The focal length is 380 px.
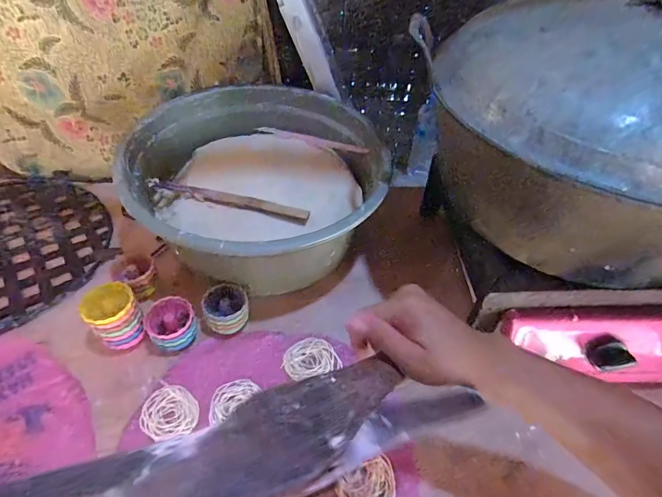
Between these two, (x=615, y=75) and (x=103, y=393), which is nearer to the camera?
(x=615, y=75)

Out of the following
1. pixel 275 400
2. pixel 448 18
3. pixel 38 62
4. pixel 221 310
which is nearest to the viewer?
pixel 275 400

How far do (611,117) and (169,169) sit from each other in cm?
62.6

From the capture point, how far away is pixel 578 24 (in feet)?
1.374

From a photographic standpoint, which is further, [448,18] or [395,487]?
[448,18]

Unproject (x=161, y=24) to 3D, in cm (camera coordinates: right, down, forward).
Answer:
(-27.9, -36.9, 63.3)

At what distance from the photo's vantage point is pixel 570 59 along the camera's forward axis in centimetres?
37.9

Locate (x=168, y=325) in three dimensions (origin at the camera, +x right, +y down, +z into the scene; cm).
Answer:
(-22.5, 10.6, 53.0)

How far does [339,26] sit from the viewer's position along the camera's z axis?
2.525 ft

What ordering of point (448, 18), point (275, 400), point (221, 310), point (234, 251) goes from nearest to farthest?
1. point (275, 400)
2. point (234, 251)
3. point (221, 310)
4. point (448, 18)

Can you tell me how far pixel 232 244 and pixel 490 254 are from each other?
334mm

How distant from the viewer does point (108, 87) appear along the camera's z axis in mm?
698

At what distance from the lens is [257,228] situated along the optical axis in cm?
56.7

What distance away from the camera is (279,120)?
0.742 metres

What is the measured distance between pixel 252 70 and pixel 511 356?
65.7 centimetres

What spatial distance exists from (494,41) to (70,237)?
72.0cm

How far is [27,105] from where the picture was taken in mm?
715

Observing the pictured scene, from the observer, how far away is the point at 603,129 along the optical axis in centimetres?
33.3

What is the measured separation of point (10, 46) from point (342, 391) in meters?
0.808

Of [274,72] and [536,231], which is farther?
[274,72]

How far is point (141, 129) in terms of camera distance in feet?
2.029

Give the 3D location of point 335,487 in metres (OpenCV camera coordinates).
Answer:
(0.005, 0.274, 0.440)

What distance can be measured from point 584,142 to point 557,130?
0.079 ft
